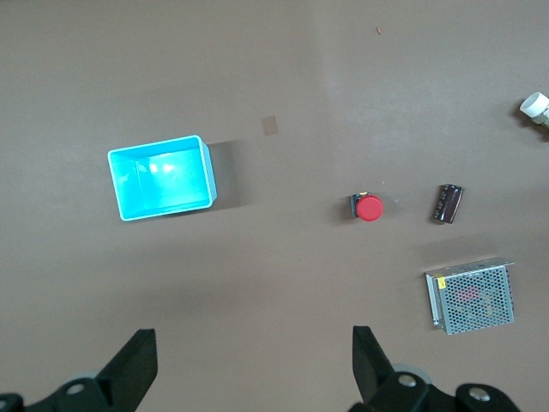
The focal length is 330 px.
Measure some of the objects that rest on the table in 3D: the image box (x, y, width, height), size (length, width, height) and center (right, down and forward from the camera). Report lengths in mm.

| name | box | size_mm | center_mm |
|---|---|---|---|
| metal power supply | [425, 258, 89, 77] | [128, 105, 37] | [324, 147, 547] |
| blue plastic bin | [108, 136, 109, 85] | [152, 112, 67] | [-169, -44, 535] |

